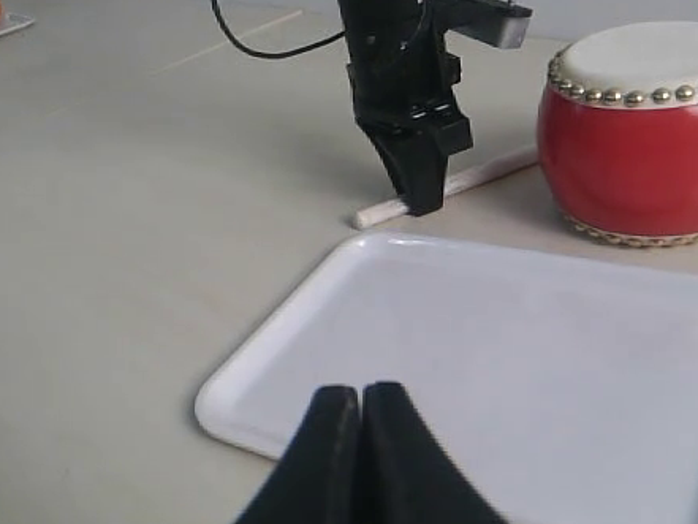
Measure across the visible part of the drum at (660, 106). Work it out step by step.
Actual span ≈ 14.2 cm
Endpoints: (660, 22), (660, 244)
Span in the image = 244 − 22 = 222 px
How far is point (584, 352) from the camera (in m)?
0.409
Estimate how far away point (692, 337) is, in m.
0.404
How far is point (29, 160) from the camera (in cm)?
78.0
